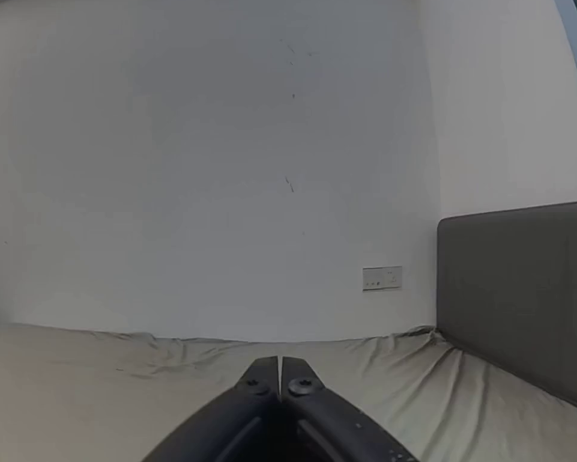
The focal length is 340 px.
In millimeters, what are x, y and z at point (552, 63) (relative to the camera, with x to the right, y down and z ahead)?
(743, -455, 688)

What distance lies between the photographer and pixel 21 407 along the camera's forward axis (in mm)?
608

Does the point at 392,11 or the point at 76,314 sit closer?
the point at 76,314

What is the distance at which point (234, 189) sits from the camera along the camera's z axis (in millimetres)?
1360

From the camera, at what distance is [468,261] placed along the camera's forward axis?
112.7 cm

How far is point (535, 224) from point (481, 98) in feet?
1.824

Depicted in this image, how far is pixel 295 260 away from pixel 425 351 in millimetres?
621

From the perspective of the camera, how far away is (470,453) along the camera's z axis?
1.724 ft

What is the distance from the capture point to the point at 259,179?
1369mm

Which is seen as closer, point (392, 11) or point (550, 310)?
point (550, 310)

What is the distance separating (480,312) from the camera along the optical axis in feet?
3.418

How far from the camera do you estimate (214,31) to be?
4.474 ft

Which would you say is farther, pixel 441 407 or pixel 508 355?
pixel 508 355

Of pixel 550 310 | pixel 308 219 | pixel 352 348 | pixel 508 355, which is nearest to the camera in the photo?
pixel 550 310

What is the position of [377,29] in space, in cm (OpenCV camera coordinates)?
(43.8, -97.3, 142.8)

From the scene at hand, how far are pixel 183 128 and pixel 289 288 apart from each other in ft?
2.614

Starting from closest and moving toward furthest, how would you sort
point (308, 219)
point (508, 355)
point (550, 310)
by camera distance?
point (550, 310)
point (508, 355)
point (308, 219)

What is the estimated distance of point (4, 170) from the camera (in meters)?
1.264

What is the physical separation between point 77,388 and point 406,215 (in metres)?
1.366

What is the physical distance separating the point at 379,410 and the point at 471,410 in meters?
0.230

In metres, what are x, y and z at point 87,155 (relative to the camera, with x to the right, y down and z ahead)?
(-0.882, -0.320, 1.304)

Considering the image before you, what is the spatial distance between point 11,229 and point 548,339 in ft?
6.845

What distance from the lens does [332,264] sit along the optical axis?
4.543ft
